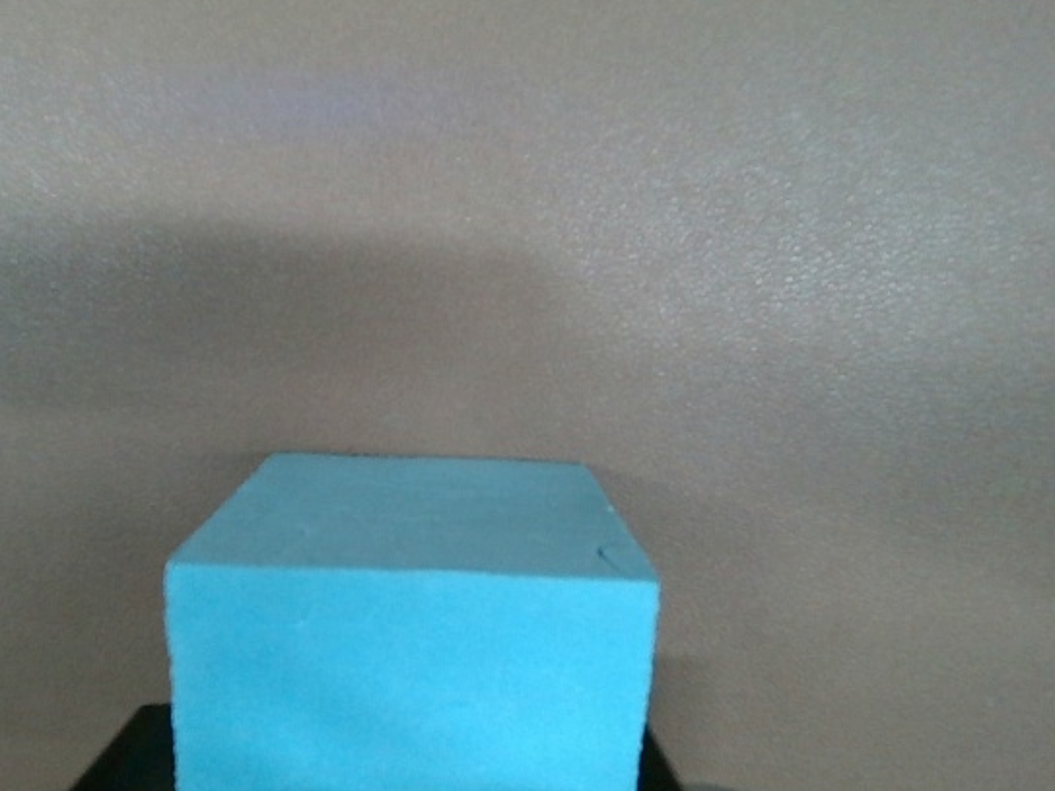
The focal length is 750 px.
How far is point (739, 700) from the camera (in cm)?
15.6
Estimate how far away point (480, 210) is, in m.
0.138
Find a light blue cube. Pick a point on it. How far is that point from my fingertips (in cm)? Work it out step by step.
Where the fingertips would meet: at (390, 714), depth ≈ 16.4 cm
Light blue cube: at (410, 653), depth ≈ 9.3 cm
Forward = object depth - fingertip depth = 9.3 - 16.4 = -7.1 cm
Right of the fingertips ≈ 0.7 cm
Down from the fingertips ≈ -3.3 cm
Total distance = sqrt(forward^2 + right^2 + down^2) = sqrt((-7.1)^2 + 0.7^2 + (-3.3)^2) = 7.9 cm
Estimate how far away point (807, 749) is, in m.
0.158
